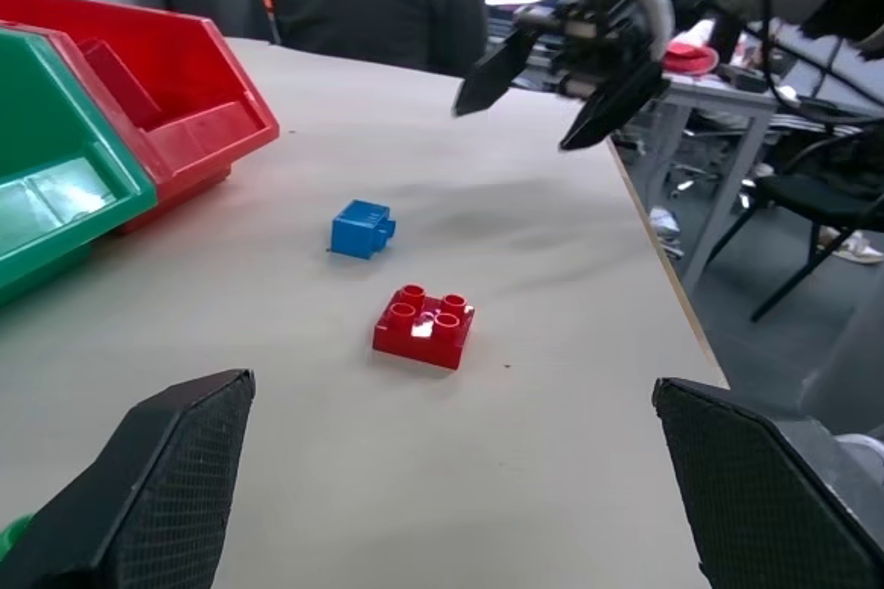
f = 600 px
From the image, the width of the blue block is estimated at 0.03 m.
